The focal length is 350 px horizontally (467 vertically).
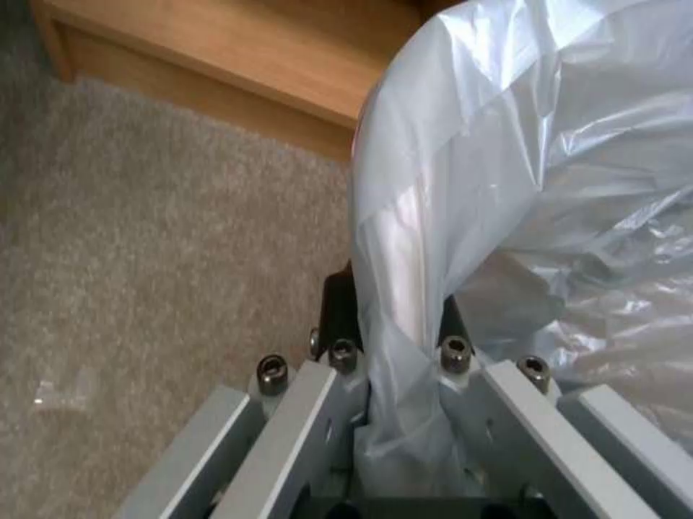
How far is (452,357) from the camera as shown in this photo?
9.8 cm

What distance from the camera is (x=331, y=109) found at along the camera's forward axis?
0.369 meters

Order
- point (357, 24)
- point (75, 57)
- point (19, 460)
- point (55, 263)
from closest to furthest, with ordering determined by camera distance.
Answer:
point (19, 460)
point (55, 263)
point (75, 57)
point (357, 24)

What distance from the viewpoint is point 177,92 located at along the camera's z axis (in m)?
0.371

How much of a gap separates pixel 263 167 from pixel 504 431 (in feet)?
1.169

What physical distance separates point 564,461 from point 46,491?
1.106 feet

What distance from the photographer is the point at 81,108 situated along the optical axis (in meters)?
0.348

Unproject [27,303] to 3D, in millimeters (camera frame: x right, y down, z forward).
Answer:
(-261, 28, 285)

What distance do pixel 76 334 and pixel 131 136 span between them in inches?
6.12

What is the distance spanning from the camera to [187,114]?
383 mm

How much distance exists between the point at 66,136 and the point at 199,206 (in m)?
0.131

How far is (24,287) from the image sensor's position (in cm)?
28.7

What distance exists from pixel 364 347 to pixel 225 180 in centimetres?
31.3

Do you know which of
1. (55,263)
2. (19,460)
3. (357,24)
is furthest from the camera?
(357,24)

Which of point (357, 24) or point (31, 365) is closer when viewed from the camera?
point (31, 365)

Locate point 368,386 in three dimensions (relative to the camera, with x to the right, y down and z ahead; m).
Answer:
(0.006, 0.027, 0.100)

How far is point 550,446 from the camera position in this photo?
0.066 metres

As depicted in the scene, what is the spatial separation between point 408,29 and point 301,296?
0.291 metres

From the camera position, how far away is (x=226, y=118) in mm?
391

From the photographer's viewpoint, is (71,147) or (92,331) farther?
(71,147)

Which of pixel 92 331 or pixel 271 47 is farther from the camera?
pixel 271 47

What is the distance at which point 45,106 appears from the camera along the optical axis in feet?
1.108

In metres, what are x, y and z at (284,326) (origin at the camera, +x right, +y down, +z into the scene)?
(-0.062, 0.051, 0.350)
